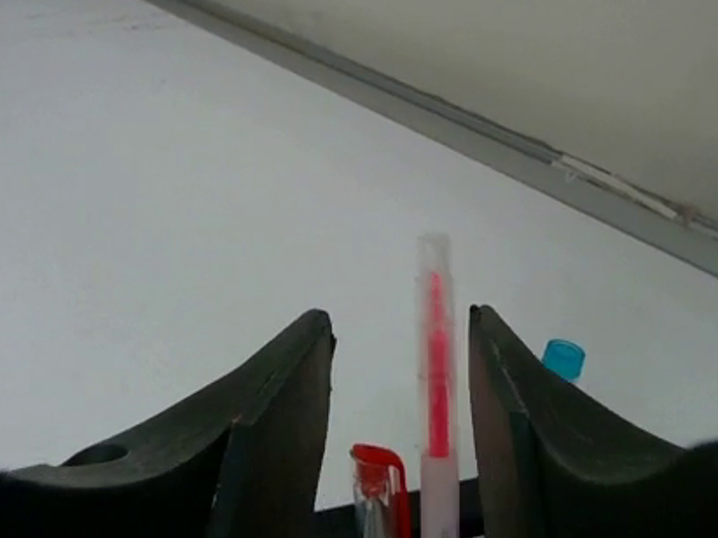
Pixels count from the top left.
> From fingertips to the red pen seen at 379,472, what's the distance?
0.046 m.
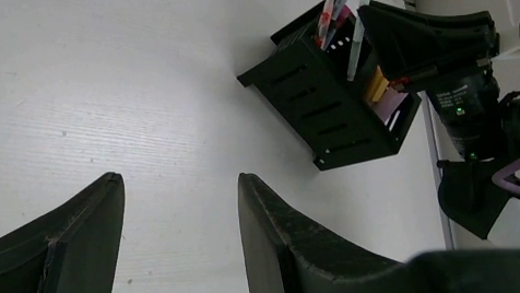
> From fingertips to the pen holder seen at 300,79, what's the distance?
0.400 m.
